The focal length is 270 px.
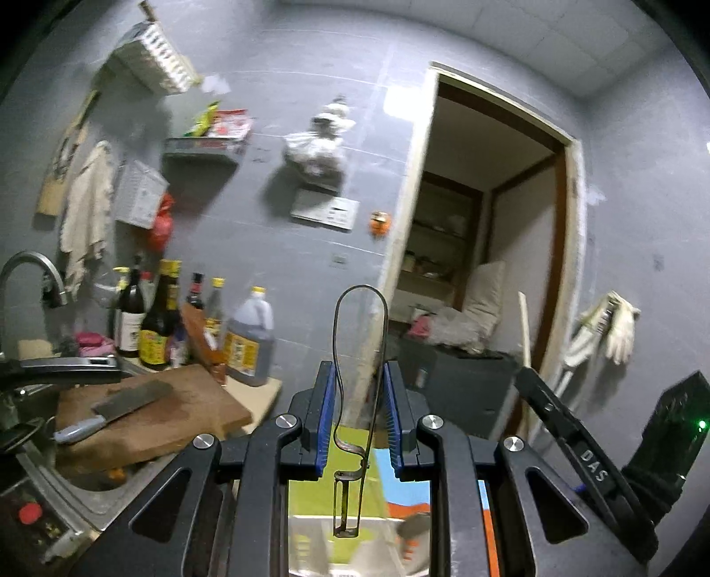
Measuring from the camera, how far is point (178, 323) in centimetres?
58.7

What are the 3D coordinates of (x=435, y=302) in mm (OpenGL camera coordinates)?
(632, -26, -2119)

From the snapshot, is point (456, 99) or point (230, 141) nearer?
point (230, 141)

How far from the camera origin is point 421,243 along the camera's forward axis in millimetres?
2082

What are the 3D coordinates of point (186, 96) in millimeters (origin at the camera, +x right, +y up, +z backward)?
(-543, 648, -552)

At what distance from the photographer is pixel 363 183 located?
28.97 inches

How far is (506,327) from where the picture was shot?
1.42 metres

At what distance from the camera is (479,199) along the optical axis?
2000 millimetres

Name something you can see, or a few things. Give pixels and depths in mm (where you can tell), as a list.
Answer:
- thin metal wire-handled peeler [385,337]
- cleaver [120,406]
- sink [58,484]
- wooden cutting board [178,413]: 362 mm

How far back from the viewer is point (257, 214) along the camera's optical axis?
28.38 inches

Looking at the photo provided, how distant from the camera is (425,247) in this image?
2085 mm

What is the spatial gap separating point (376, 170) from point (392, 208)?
12.7 cm

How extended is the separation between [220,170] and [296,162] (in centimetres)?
28.4

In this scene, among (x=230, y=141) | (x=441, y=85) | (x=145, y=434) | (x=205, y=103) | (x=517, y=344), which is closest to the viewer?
(x=145, y=434)

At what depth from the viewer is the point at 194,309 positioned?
605 mm

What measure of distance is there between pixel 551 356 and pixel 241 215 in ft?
3.87

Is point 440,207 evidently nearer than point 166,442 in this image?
No

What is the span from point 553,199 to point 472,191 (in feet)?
3.21
